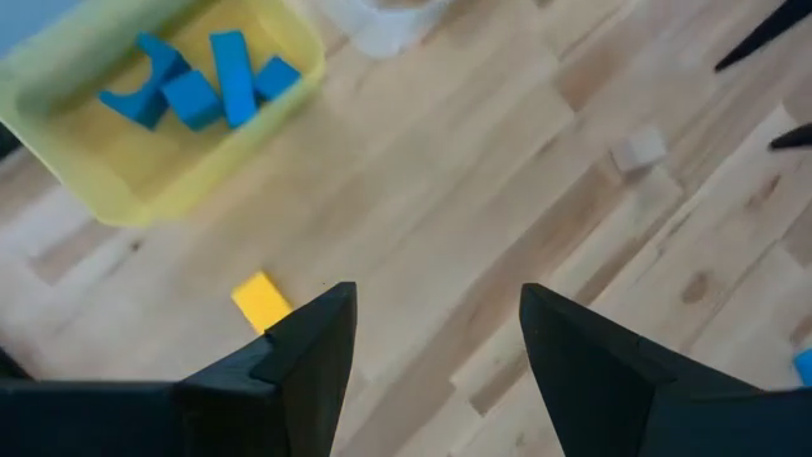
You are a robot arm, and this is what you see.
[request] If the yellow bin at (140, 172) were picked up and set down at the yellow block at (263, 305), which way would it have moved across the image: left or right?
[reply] right
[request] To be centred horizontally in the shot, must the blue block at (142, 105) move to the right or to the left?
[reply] right
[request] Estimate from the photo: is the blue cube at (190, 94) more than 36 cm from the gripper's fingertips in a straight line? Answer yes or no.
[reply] No.
